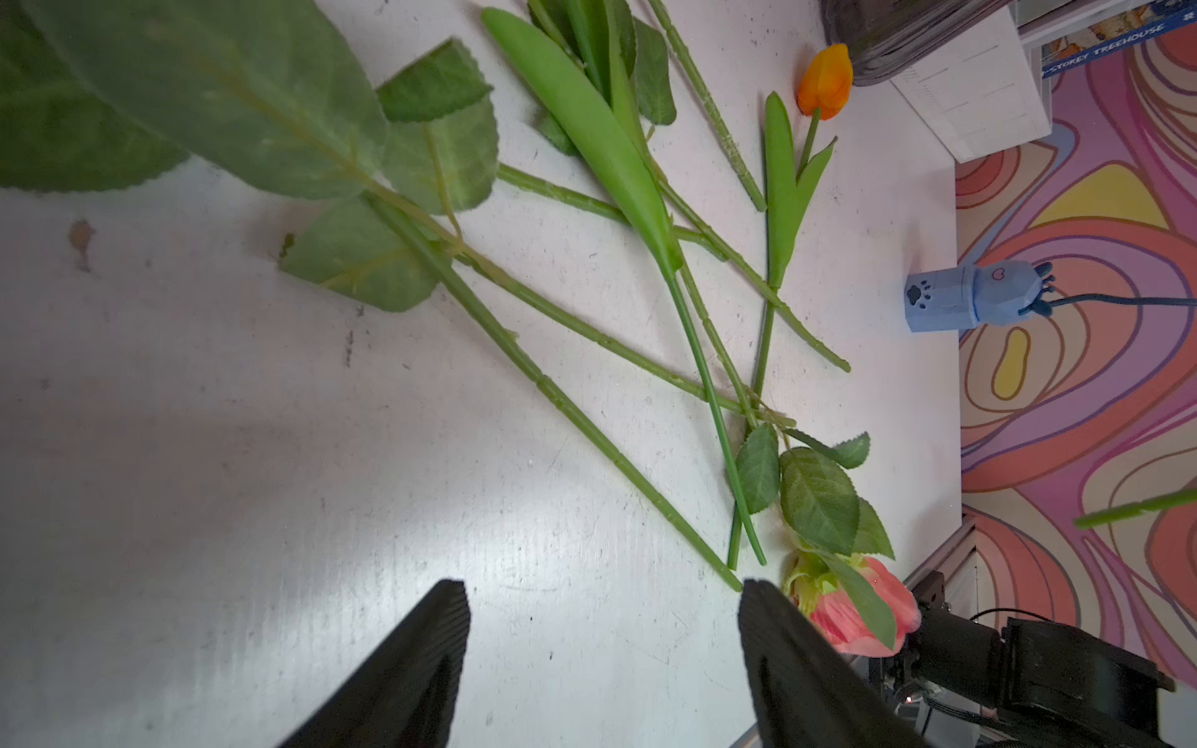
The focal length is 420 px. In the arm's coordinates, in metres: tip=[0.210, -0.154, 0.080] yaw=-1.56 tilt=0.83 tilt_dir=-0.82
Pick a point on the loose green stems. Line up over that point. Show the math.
Loose green stems: pixel (568, 407)
Where the gripper would land: (478, 527)
Error right in the picture ≈ 0.035 m
Error up in the picture ≈ 0.039 m
Picture right, in the arm's axes = (cos(yaw), sin(yaw)) = (cos(-1.56), sin(-1.56)) = (0.011, -1.000)
Picture up, in the arm's axes = (-sin(yaw), cos(yaw)) = (1.000, 0.011)
Move = error right · picture right + error up · picture up = 0.035 · (0.011, -1.000) + 0.039 · (1.000, 0.011) = (0.039, -0.035) m
New position = tip + move = (0.210, -0.154) + (0.039, -0.035) = (0.249, -0.189) m
Length of the move = √(0.039² + (-0.035)²) = 0.052 m
Lined up before the move (within 0.02 m)? 0.052 ≥ 0.02, so no
